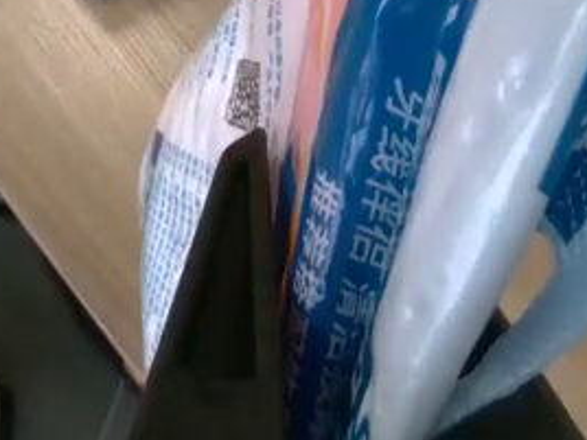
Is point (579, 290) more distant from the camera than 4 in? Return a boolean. False
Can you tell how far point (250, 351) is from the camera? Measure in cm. 8
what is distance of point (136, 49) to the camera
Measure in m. 0.42
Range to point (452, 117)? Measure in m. 0.06
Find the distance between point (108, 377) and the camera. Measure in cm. 102
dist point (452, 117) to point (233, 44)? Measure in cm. 8
